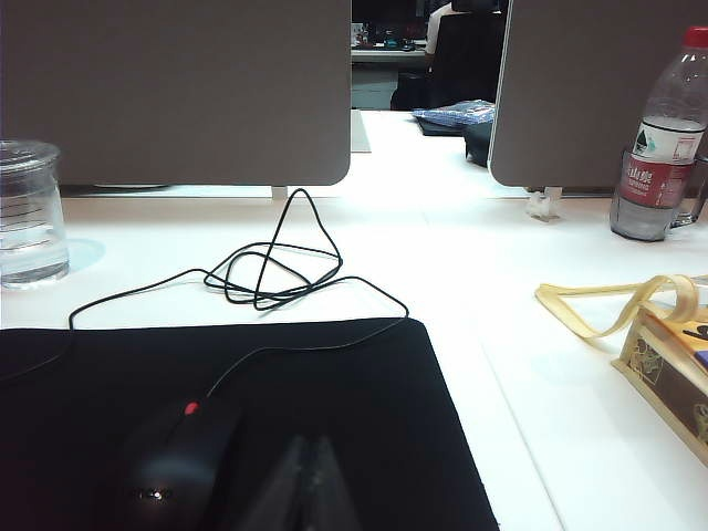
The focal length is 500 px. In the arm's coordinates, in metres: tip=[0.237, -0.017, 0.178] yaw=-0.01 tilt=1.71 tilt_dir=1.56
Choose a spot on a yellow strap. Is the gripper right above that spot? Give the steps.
Yellow strap: at (685, 298)
Where the gripper would land: below the picture
Offset right in the picture ≈ 0.222 m
Offset up in the picture ≈ 0.231 m
Picture right, in the arm's axes = (cos(yaw), sin(yaw)) = (cos(-0.01), sin(-0.01)) = (1.000, -0.010)
Picture up, in the arm's axes = (-sin(yaw), cos(yaw)) = (0.010, 1.000)
Move = offset right × picture right + offset up × picture up = 0.222 × (1.000, -0.010) + 0.231 × (0.010, 1.000) = (0.224, 0.229) m
New position = tip + move = (0.237, -0.017) + (0.224, 0.229) = (0.461, 0.212) m
Length of the move = √(0.224² + 0.229²) = 0.320 m
Lined up (within 0.02 m)? 0.320 ≥ 0.02, so no
